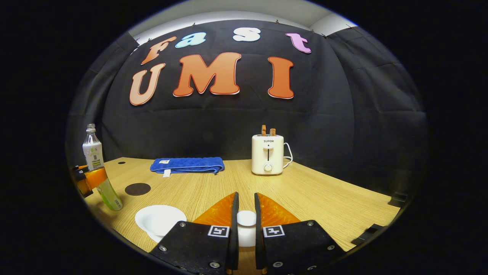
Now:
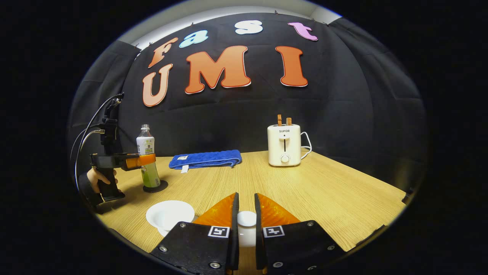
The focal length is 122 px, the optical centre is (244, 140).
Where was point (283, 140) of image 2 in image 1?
[267, 150]
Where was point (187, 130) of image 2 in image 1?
[170, 133]
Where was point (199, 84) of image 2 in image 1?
[188, 88]
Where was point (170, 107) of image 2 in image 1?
[156, 108]
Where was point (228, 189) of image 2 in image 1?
[213, 195]
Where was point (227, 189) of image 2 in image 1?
[212, 195]
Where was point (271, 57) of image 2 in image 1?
[262, 67]
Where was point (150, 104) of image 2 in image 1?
[136, 103]
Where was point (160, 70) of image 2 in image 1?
[152, 68]
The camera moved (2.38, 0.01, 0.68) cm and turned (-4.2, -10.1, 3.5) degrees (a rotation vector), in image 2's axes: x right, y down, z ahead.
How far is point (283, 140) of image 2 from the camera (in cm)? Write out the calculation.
In image 1: (267, 150)
Lens distortion: small
With the camera's turn undone = (267, 150) rotated by (4.2, 10.1, -3.5) degrees = (291, 139)
Disparity in x = 291 - 283 = 8 px, too small to triangulate
Depth ≈ 42.3 cm
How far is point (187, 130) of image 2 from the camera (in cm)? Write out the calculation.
In image 1: (170, 133)
Lens distortion: too large to triangulate
Depth ≈ 67.7 cm
